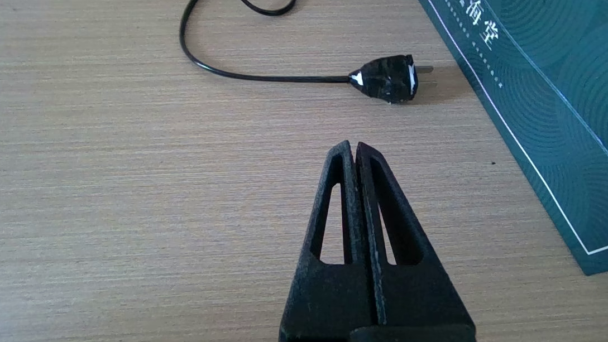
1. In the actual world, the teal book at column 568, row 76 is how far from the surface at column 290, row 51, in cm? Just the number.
18.9
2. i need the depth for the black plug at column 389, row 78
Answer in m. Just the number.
0.252
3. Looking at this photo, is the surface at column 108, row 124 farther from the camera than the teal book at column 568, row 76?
Yes
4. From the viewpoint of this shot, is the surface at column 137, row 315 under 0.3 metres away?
Yes
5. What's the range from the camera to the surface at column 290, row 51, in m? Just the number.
0.283
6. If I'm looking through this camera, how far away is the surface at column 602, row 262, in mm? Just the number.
212
